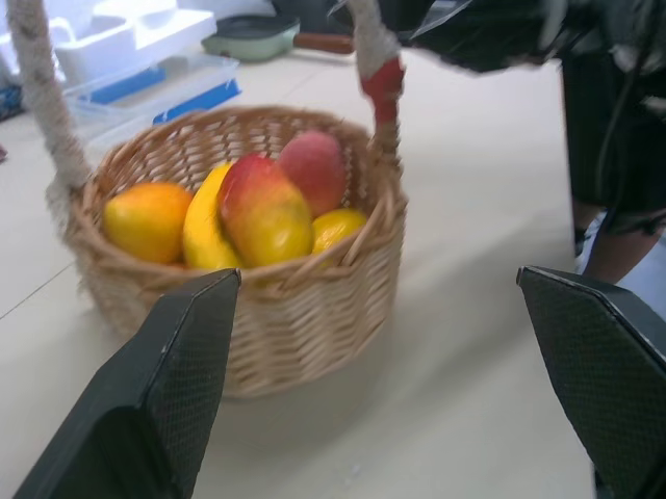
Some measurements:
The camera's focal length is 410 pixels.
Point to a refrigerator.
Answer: no refrigerator in view
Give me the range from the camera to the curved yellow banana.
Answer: 0.234 m
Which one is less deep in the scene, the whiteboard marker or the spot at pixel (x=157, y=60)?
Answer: whiteboard marker not visible
